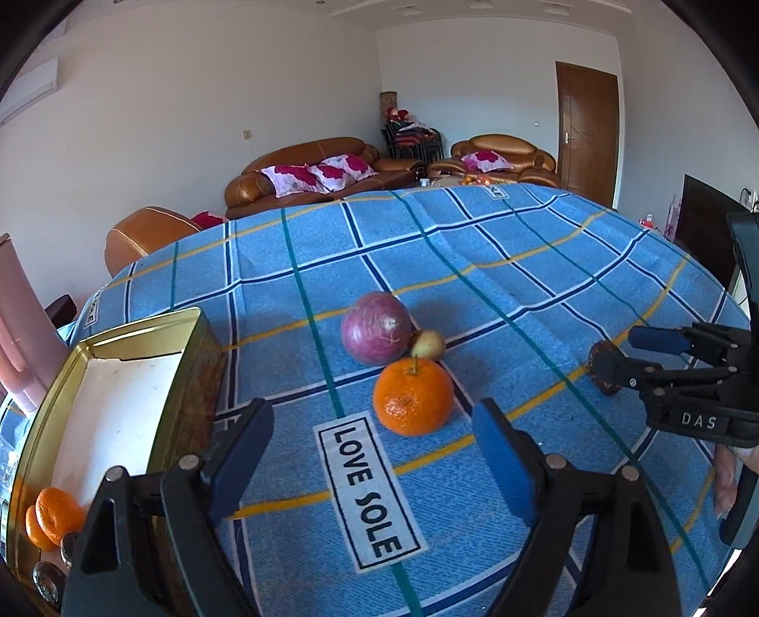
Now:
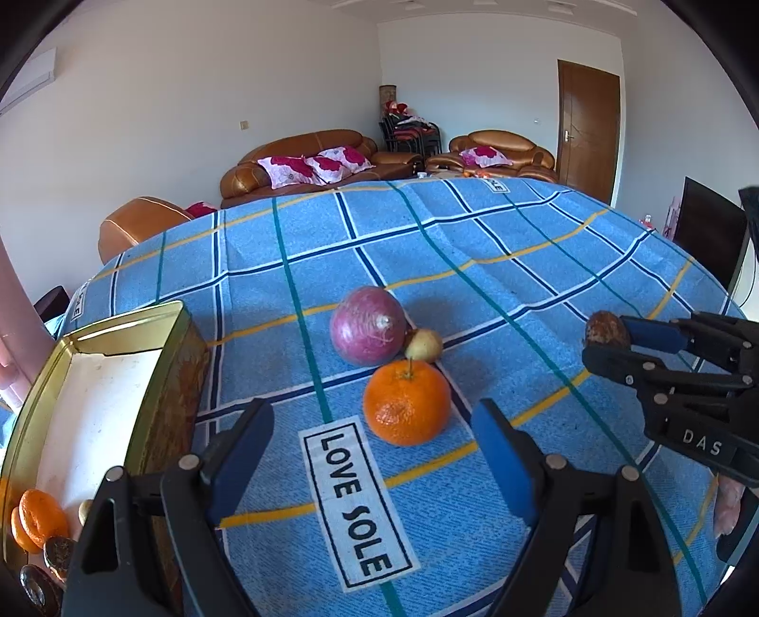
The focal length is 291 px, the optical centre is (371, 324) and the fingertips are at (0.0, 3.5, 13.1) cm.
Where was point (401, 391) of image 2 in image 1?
[408, 385]
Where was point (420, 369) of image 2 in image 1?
[425, 365]
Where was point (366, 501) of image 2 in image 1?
[377, 488]
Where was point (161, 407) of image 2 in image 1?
[183, 407]
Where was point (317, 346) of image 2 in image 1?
[328, 348]
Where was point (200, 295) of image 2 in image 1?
[215, 302]
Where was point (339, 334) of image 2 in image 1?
[350, 335]
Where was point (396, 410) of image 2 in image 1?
[403, 402]
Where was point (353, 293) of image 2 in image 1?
[361, 298]
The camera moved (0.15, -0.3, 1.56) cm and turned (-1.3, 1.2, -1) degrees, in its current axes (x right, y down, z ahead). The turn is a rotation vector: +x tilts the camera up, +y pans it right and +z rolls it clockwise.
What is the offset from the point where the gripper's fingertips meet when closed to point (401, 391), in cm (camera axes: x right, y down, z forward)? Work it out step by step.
In image 1: (408, 385)
Lens distortion: small
Corrected for the turn = (408, 385) rotated by (1.3, -1.2, 1) degrees = (401, 379)
Disparity in y = 379 − 391 = -12 px
Pixels from centre = 379 − 324 = 55 px
Depth = (focal length × move down − pixels from centre × move ahead) / disparity = (291 × (-0.3) − 55 × 1.56) / (-12) = (-87.3 − 85.8) / (-12) = -173.1 / (-12) = 14.4 cm
Right of the camera = (x − centre x) × depth / focal length = (401 − 371) × 14.4 / 291 = 1.5 cm
Down from the camera = (y − centre y) × depth / focal length = (391 − 324) × 14.4 / 291 = 3.3 cm
Offset = (right, down, depth) − fingertips = (1.5, 3.3, 14.4) − (0.0, 3.5, 13.1) = (1.5, -0.2, 1.3) cm
If I closed now, would that point be between the fingertips? maybe
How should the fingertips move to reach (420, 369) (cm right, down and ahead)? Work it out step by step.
In image 1: (425, 365)
Lens distortion: small
Corrected for the turn = (425, 365) rotated by (1.3, -1.2, 1) degrees = (418, 359)
Disparity in y = 359 − 369 = -10 px
Pixels from centre = 359 − 324 = 35 px
Depth = (focal length × move down − pixels from centre × move ahead) / disparity = (291 × (-0.3) − 35 × 1.56) / (-10) = (-87.3 − 54.6) / (-10) = -141.9 / (-10) = 14.2 cm
Right of the camera = (x − centre x) × depth / focal length = (420 − 371) × 14.2 / 291 = 2.4 cm
Down from the camera = (y − centre y) × depth / focal length = (369 − 324) × 14.2 / 291 = 2.2 cm
Offset = (right, down, depth) − fingertips = (2.4, 2.2, 14.2) − (0.0, 3.5, 13.1) = (2.4, -1.3, 1.1) cm
If I closed now, would that point be between the fingertips? maybe
